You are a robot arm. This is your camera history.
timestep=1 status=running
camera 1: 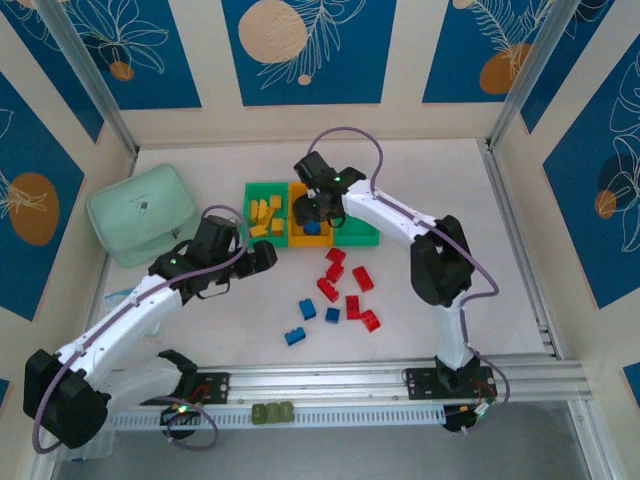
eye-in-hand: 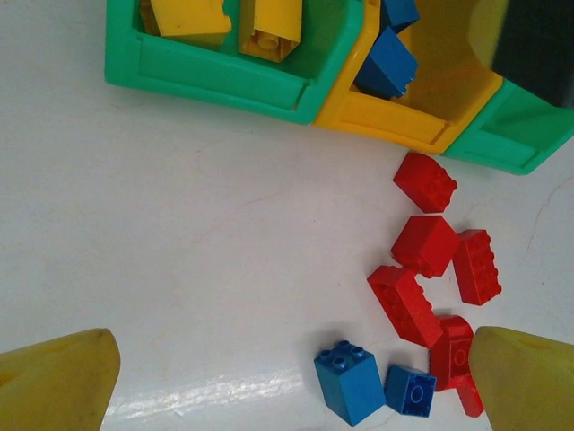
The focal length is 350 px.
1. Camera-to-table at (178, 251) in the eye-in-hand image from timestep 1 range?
21.6 cm.
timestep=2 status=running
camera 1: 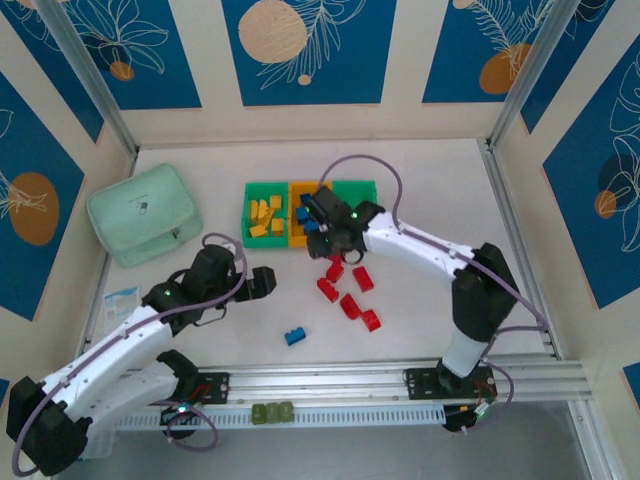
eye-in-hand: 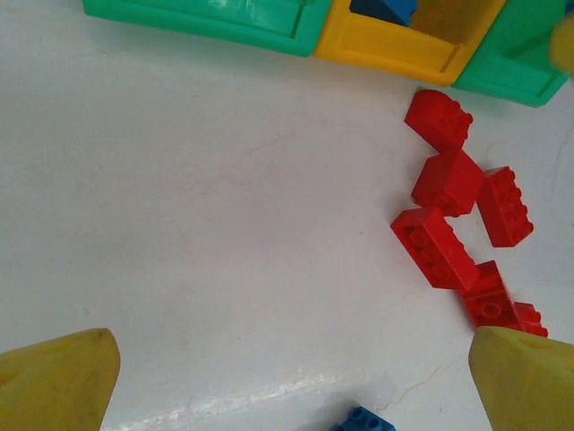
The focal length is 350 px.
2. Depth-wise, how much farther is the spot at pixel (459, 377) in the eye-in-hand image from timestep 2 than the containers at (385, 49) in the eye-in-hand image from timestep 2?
5.4 cm.
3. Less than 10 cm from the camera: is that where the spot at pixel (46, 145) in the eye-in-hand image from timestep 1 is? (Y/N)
N.
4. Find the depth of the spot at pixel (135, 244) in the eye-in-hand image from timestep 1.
20.5 cm.
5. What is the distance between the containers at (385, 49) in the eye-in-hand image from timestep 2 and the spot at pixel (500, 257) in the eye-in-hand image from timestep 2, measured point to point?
21.2 cm.
